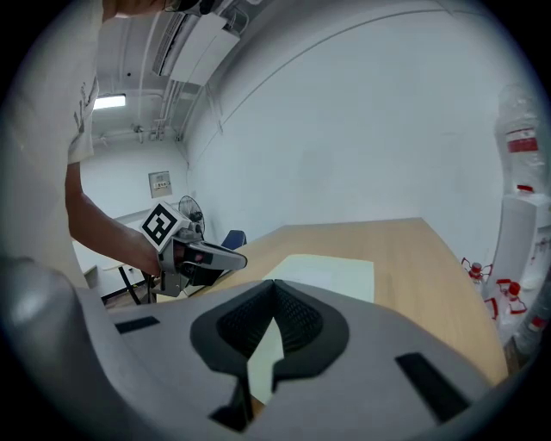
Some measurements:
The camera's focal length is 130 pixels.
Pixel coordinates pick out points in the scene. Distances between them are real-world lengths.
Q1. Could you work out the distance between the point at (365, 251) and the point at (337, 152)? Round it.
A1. 0.63 metres.

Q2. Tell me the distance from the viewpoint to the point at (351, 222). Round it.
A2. 0.77 metres.

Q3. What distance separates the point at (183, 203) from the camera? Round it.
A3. 2.02 metres.

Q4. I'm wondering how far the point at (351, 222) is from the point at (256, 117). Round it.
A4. 1.24 metres.

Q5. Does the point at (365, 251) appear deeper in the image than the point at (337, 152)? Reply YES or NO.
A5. NO.

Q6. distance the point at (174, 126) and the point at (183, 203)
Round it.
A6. 1.78 metres.

